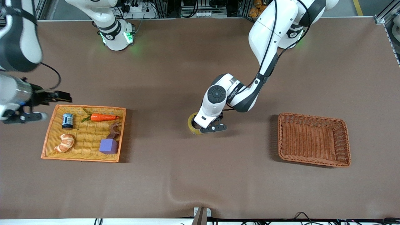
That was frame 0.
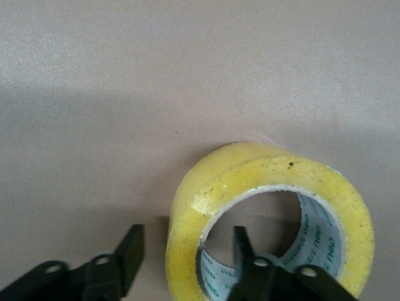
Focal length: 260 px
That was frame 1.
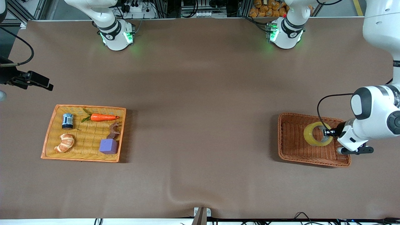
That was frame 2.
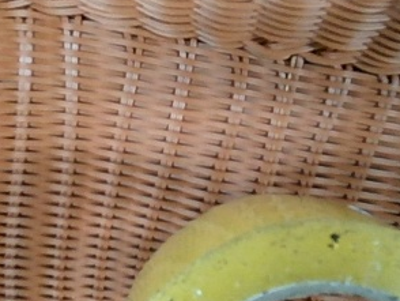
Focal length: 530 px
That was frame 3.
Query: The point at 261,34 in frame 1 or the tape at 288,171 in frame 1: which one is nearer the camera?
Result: the tape at 288,171 in frame 1
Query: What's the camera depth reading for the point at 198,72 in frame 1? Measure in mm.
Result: 156 millimetres
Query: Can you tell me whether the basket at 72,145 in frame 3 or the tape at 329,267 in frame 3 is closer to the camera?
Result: the tape
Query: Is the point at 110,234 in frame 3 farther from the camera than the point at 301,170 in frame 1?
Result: yes
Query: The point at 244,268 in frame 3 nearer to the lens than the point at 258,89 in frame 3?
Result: yes
